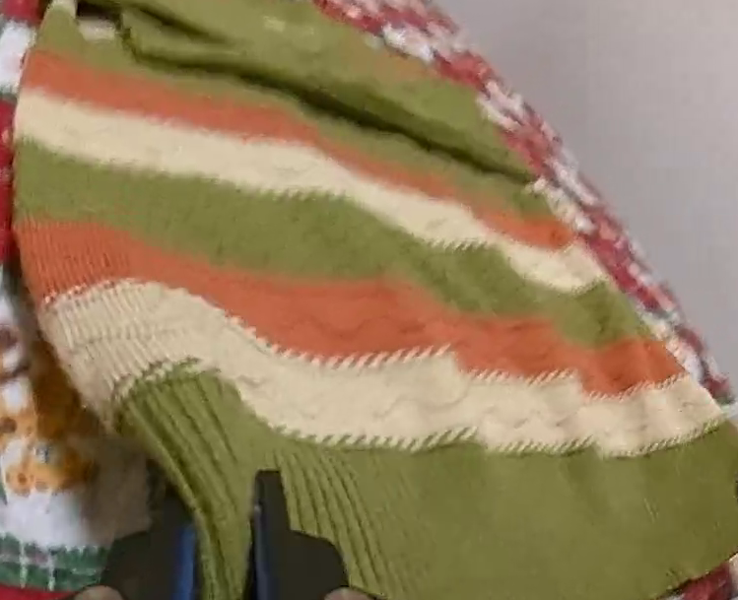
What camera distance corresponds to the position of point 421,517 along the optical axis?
0.593 feet

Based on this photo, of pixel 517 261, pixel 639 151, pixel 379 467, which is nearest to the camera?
pixel 379 467

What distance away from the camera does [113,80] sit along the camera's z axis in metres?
0.251

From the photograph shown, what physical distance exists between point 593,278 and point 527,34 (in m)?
1.640

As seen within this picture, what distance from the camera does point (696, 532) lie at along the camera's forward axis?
25.0 centimetres

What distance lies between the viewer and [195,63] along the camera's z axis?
0.301m

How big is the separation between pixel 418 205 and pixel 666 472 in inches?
7.68

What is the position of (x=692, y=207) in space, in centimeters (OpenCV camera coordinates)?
(80.9, -23.0, 132.7)

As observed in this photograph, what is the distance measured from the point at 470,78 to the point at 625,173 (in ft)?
2.891

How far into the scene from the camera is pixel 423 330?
0.244m

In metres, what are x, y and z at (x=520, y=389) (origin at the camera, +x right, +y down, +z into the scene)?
(0.071, 0.040, 0.272)

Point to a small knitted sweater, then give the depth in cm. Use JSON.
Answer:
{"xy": [288, 214], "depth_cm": 24.8}

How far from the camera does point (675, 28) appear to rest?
4.400 ft

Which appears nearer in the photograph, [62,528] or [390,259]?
[62,528]

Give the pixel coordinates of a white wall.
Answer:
(735, 7)

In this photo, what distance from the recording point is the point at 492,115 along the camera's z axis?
703mm

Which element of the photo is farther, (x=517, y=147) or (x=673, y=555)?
(x=517, y=147)

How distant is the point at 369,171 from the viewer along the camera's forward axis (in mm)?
326

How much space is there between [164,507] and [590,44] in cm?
181.2
